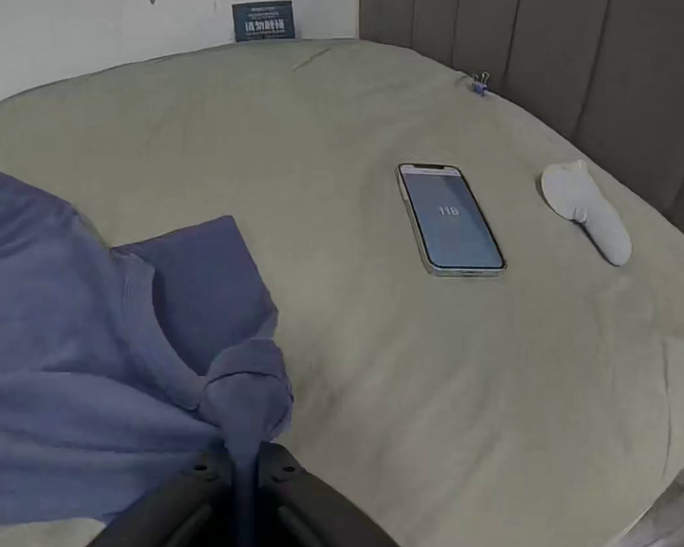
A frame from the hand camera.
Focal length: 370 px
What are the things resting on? A soft, beige-green fabric surface
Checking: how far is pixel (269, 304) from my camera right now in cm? Approximately 23.8 cm.
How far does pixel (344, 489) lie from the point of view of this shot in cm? Approximately 16.8 cm.
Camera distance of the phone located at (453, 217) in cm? Approximately 32.7 cm.
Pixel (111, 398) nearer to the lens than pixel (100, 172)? Yes.
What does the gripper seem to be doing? Grasping or folding a blue garment
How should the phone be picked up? Gently, gripping its side edges
